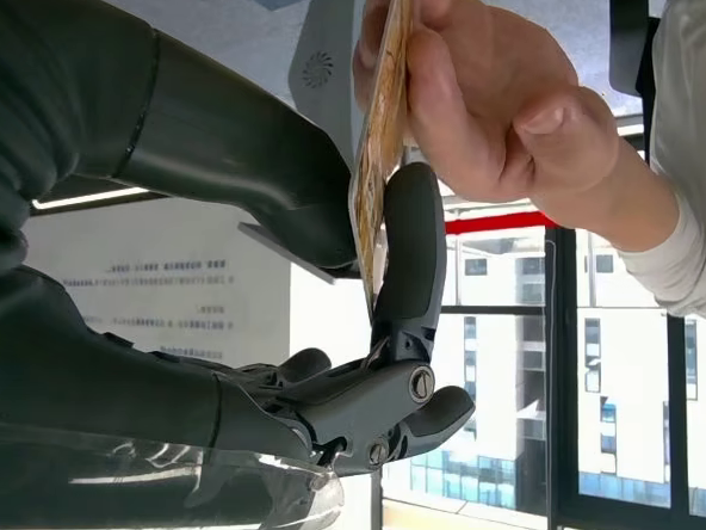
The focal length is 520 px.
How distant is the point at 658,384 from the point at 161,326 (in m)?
3.080

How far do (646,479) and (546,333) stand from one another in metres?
1.025

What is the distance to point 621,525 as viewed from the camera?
2.944 m

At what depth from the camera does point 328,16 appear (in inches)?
48.99

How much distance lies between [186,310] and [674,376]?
2983 mm

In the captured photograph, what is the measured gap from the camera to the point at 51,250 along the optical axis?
3.766 metres

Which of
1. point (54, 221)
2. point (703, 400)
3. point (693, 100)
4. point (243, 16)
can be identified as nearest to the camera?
point (693, 100)

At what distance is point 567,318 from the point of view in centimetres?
323.4

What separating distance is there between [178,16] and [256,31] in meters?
0.290

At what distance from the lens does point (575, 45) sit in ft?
6.926

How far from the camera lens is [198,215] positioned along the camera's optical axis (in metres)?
3.255

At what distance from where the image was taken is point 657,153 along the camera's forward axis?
0.684 meters

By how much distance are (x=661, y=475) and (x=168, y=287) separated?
3206 millimetres

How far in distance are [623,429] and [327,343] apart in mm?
1892

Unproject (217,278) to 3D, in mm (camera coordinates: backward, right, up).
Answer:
(-3151, -813, -84)

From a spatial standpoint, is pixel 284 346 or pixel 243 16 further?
pixel 284 346

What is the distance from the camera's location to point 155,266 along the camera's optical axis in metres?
3.351

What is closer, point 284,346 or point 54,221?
point 284,346

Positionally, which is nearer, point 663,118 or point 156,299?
point 663,118

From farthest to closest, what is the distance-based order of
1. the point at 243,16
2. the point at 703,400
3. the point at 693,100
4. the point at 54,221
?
the point at 54,221
the point at 703,400
the point at 243,16
the point at 693,100

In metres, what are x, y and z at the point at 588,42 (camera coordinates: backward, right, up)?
(-2.083, 0.978, 0.924)

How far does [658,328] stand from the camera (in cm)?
301.0

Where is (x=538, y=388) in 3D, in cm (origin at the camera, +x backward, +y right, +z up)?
(-327.1, 121.2, -80.6)
